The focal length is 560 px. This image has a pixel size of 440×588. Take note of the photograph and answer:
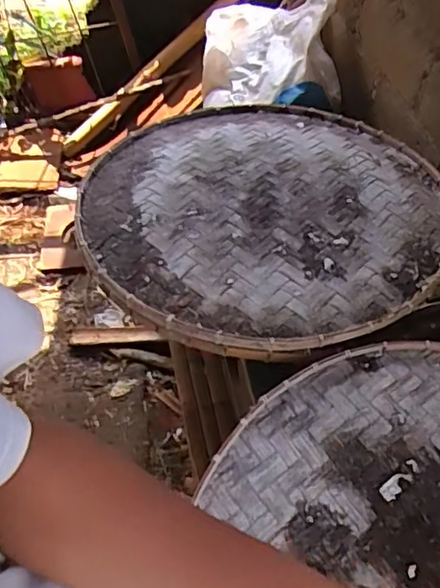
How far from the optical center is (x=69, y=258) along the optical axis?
1651mm

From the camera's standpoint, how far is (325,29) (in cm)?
140.9

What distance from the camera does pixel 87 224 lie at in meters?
0.992

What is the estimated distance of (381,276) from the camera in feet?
2.999

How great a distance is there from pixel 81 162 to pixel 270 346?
1.235 m

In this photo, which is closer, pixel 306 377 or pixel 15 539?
pixel 15 539

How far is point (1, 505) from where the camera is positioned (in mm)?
377

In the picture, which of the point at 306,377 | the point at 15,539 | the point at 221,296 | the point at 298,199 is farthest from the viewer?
the point at 298,199

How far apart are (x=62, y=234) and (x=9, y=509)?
138.6 cm

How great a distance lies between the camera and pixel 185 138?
1179mm

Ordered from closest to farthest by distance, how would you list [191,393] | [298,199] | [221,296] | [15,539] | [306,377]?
[15,539]
[306,377]
[221,296]
[298,199]
[191,393]

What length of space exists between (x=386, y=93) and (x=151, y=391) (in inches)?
37.74

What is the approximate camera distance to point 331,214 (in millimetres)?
997

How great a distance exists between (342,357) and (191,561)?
51.3 centimetres

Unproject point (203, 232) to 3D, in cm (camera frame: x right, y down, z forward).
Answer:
(-2.8, -10.9, 97.0)

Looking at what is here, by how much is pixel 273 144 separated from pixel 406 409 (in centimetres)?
61.4

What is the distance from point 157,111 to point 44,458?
1.539 metres

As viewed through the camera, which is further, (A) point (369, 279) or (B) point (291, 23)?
(B) point (291, 23)

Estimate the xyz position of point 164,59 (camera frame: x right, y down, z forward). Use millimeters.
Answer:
(-174, -732, 1683)

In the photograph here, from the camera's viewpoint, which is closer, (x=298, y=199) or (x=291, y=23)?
(x=298, y=199)

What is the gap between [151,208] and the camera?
100.6 centimetres

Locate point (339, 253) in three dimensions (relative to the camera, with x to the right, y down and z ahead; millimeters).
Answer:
(206, -70, 943)

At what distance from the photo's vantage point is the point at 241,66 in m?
1.480
